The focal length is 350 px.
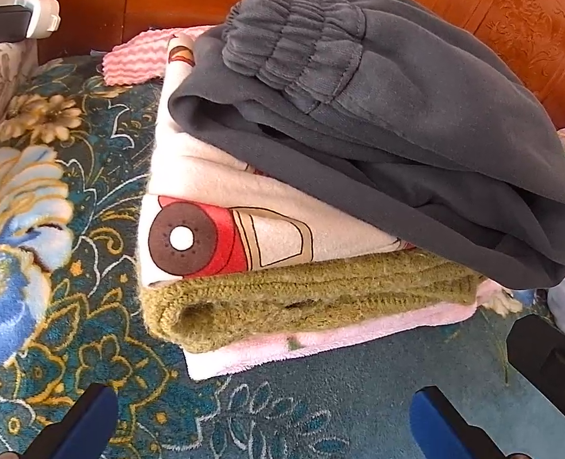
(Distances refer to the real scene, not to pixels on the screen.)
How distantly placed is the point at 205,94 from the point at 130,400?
167 millimetres

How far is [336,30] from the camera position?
0.115m

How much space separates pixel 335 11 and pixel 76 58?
0.434 m

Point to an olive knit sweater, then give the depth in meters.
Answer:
(312, 298), 0.154 meters

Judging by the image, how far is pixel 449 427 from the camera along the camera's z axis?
0.077 meters

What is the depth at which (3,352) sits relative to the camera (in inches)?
6.23

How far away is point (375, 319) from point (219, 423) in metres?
0.115

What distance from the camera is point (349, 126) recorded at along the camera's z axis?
14.2 cm

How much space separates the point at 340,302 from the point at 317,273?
0.164 feet

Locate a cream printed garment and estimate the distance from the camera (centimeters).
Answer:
(232,229), 12.1 centimeters

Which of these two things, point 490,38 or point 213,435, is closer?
point 213,435

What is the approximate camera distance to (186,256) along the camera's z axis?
116 mm

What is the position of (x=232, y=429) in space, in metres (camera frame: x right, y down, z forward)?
(-0.029, 0.118, 0.183)

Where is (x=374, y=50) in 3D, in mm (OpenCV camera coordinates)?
(36, -71, 122)

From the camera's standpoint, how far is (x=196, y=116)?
13.6 centimetres

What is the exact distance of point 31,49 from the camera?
1.133ft

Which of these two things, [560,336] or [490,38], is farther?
[490,38]

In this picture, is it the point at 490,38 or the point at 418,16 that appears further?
the point at 490,38

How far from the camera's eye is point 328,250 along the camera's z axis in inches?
5.42
